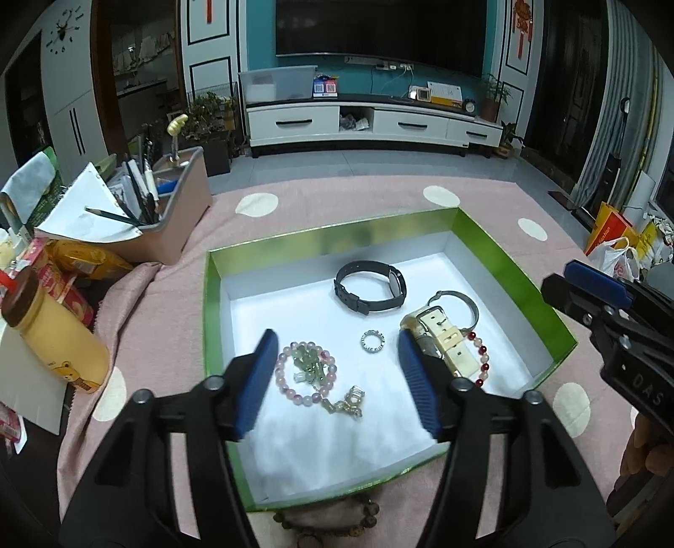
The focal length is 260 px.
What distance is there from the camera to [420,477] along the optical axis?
0.14 m

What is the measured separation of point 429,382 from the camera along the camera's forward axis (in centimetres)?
7.9

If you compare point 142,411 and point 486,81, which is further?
point 486,81

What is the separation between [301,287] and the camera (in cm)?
27.4

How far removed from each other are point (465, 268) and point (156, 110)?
3794 mm

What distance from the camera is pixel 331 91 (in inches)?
57.14

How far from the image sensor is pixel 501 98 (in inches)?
64.76

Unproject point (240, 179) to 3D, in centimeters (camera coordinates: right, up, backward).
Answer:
(-57.0, 52.1, -140.2)

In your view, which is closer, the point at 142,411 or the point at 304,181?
the point at 142,411

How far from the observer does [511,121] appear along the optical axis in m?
1.85

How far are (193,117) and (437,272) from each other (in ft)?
5.97

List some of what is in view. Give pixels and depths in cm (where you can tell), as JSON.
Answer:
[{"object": "beige organizer", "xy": [181, 210], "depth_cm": 30.6}, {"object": "yellow bottle", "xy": [58, 332]}]

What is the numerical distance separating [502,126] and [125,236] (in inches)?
104.87

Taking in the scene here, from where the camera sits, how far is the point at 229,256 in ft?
0.72

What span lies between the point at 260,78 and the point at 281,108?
9.91 inches

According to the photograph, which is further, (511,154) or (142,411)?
(511,154)

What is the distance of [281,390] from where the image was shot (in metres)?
0.20

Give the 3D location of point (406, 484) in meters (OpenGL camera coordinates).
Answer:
(0.053, -0.166, -0.141)
